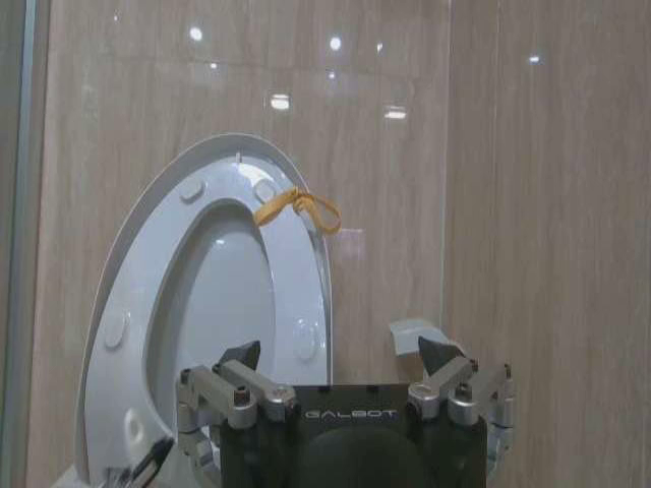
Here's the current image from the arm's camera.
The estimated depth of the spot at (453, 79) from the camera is 69.3 cm.
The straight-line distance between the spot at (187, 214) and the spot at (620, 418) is 58.4 cm.
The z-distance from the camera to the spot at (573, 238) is 32.6 cm.
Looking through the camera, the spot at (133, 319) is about 50.8 cm away.
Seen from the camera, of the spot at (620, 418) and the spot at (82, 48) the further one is the spot at (82, 48).
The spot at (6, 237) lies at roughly 70.6 cm from the camera.
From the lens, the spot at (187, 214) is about 56.4 cm away.
